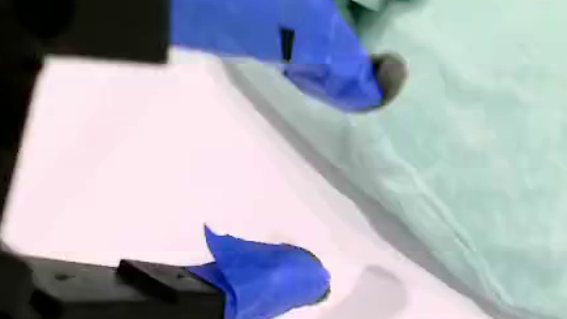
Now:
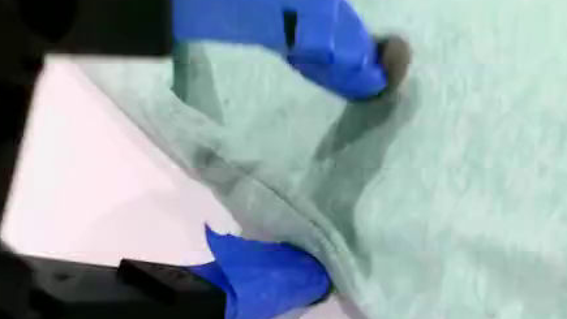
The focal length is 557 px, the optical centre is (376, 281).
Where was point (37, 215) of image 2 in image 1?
[127, 210]
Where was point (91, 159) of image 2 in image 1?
[190, 175]
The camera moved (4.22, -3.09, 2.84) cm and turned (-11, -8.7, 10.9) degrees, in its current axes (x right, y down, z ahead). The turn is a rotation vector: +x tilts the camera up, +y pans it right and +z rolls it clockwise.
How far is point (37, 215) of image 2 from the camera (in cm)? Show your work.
In image 1: (127, 210)
Lens distortion: too large to triangulate
Estimated depth ≈ 18.5 cm
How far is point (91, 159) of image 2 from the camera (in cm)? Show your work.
In image 1: (190, 175)
Lens distortion: too large to triangulate
Estimated depth ≈ 18.3 cm
